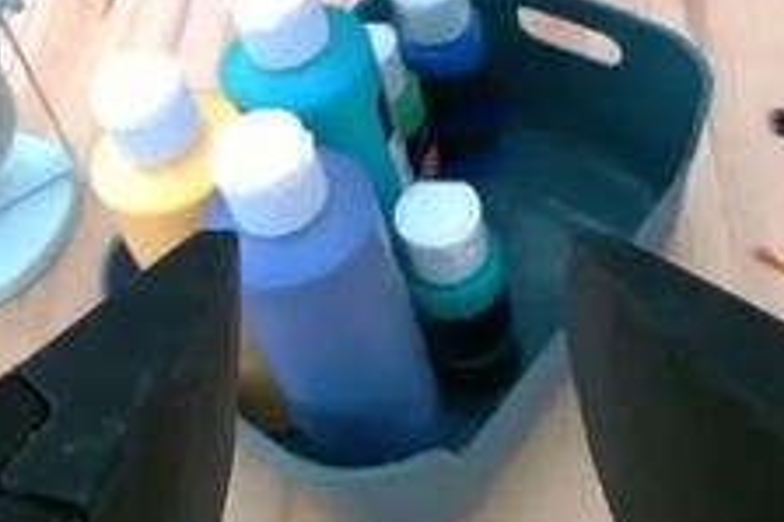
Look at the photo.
Operator: Is the width of the pale round cap near (138, 99) above 1.1 cm? Return JSON.
Robot: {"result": true}
Operator: Measured side to side, is the white cap near (271, 176) larger than 4.4 cm? Return JSON.
Robot: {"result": false}
Operator: From this vantage point, how far off is the tall teal bottle near (302, 54) in centimeters? Roughly is fine. Return JSON.
Robot: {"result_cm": 34}
Operator: How far is the pale round cap near (138, 99) from me, looking through this camera in centimeters? Roughly is fine. Return JSON.
Robot: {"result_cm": 32}
Operator: Now find how far the white cap near (271, 176) is from the pale round cap near (138, 99). Measure in centimeters. Roughly is fine. Return JSON.
Robot: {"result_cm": 5}
